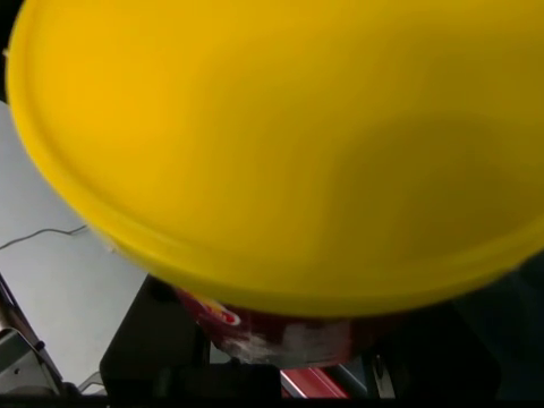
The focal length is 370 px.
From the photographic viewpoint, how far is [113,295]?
125.4 centimetres

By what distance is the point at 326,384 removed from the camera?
227mm

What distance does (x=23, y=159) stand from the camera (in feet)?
5.076

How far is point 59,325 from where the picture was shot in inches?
47.67

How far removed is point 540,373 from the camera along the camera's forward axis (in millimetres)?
220

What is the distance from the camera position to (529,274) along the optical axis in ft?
0.811

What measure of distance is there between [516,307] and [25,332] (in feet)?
1.622

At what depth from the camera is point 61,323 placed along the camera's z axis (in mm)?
1215

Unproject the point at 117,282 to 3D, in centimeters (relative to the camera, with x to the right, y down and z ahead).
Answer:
(-54.7, 27.9, 127.3)

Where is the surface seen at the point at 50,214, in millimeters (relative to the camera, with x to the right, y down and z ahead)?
(-883, 44, 1414)

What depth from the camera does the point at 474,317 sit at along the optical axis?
0.238m

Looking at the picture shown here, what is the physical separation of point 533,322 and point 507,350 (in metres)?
0.025

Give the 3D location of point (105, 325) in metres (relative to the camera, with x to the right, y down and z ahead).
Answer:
(-0.558, 0.410, 1.207)

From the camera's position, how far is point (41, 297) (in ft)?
4.134
